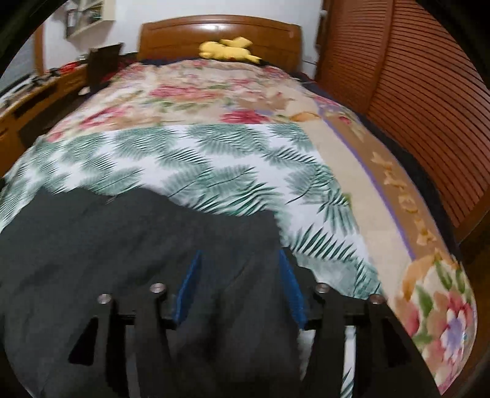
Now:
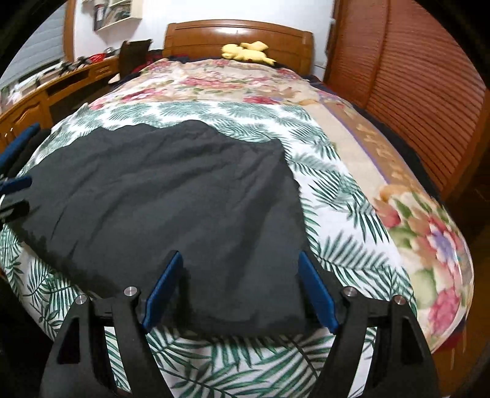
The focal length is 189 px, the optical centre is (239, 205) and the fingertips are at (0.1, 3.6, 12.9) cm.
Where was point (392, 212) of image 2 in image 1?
[413, 314]
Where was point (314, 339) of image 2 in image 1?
out of view
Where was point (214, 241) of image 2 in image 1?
out of view
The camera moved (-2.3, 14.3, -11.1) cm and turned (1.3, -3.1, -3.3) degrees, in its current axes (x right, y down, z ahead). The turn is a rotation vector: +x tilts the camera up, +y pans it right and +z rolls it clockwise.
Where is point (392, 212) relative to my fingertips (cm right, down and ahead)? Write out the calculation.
Match in image 1: (413, 314)
Lens distortion: too large to triangulate
Depth ≈ 22.6 cm
Right of the camera ≈ 24.4 cm
Down from the camera ≈ 1.0 cm
Offset = (right, down, depth) - fingertips = (24.4, 1.0, 22.6) - (0.1, 3.6, 12.9) = (24.3, -2.6, 9.7) cm
Between the fingers? no
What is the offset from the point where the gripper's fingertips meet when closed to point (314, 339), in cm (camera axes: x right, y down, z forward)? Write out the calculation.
Match in image 1: out of view, so can't triangulate
Depth ≈ 12.5 cm
Right of the camera ≈ 6.6 cm
Down from the camera ≈ 11.8 cm
Offset = (right, down, depth) - fingertips = (6.6, 11.8, 12.5) - (0.1, 3.6, 12.9) = (6.5, 8.2, -0.4) cm
Between the fingers? no
